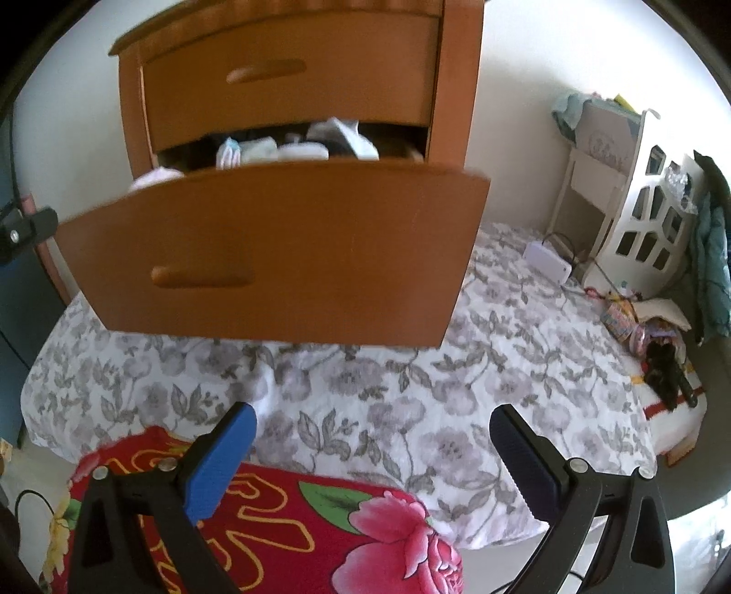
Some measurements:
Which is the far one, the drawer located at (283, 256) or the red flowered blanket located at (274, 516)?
drawer
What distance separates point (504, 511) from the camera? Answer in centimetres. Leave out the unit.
23.2
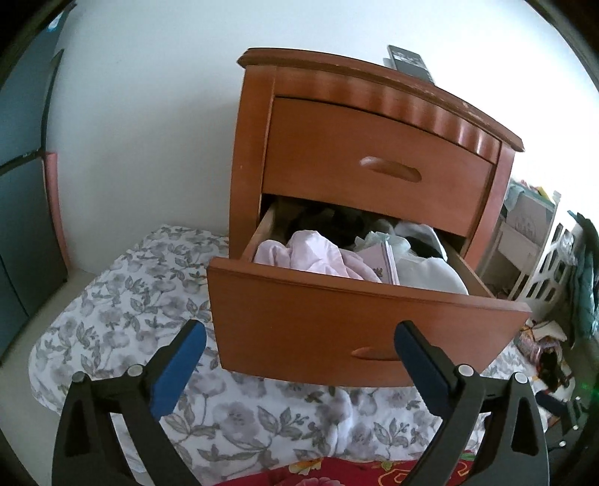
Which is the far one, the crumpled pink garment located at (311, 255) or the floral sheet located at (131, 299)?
floral sheet
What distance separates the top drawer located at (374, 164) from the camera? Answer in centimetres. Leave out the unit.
29.5
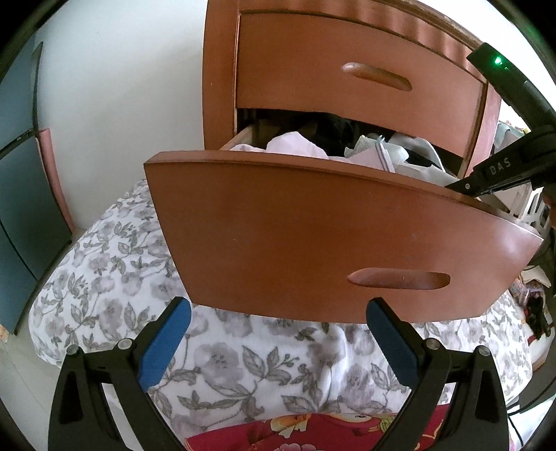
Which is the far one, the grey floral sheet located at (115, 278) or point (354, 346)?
grey floral sheet located at (115, 278)
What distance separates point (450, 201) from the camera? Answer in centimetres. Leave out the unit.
9.1
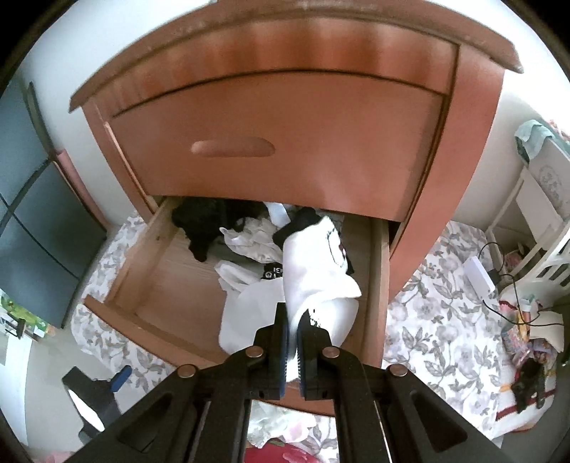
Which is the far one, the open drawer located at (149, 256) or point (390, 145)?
open drawer located at (149, 256)
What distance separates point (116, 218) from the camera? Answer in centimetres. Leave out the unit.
126.2
